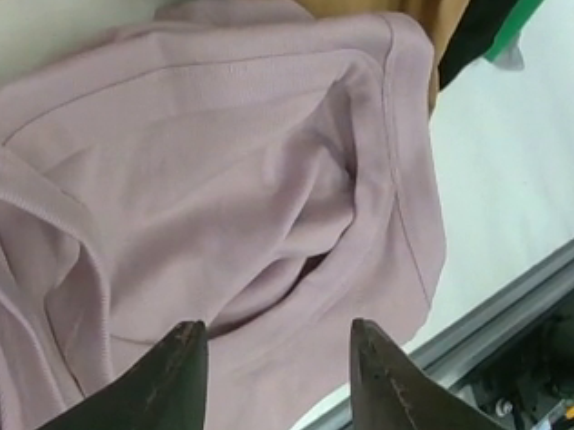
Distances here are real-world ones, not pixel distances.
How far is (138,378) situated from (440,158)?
44.9 centimetres

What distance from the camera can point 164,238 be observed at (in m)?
0.37

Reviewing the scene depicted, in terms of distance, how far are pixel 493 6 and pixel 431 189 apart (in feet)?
0.50

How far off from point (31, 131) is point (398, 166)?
0.661 feet

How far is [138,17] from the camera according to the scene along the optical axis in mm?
386

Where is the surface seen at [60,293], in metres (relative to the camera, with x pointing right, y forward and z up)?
(-0.101, 0.315, -0.035)

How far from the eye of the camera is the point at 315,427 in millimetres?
438

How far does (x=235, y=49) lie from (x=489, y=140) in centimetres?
29.2

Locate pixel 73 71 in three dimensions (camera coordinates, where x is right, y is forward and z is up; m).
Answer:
(-0.095, 0.316, 0.064)

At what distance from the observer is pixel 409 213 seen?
431 mm

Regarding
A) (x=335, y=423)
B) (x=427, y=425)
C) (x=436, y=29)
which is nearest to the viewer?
(x=427, y=425)

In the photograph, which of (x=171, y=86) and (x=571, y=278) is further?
(x=571, y=278)

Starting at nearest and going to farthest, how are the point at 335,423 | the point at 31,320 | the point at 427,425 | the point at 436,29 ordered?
the point at 427,425
the point at 31,320
the point at 436,29
the point at 335,423

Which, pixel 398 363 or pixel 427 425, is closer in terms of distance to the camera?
pixel 427 425

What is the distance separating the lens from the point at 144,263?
358mm

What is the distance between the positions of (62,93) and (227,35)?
8.2 cm

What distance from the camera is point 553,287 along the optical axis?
0.60m

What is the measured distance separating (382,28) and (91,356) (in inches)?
8.24

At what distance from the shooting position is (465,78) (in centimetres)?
55.3

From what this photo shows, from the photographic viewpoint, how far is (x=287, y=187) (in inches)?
16.06

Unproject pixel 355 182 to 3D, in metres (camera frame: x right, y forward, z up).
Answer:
(0.041, 0.433, 0.020)

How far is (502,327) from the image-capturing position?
55.5 centimetres

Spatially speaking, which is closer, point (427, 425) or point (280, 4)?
point (427, 425)
